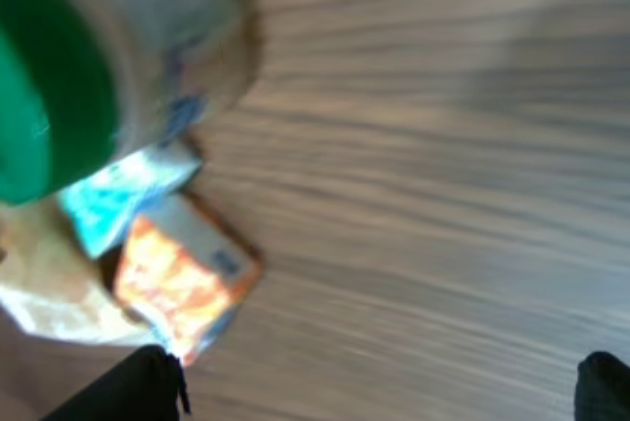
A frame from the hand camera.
Which direction of camera yaw, right or left, would bring the jar at (66, 51) closer to the middle of the image?
left
To back away from the jar at (66, 51), should the gripper move toward the right or left side of the image?
right
For the orange packet at (191, 270) to be deleted by the crop, which half of the frame should be trimmed off, left or right?
left
With a gradient filter shading the lower part of the frame, which of the jar at (66, 51) or the orange packet at (191, 270) receives heavier shading?
the orange packet
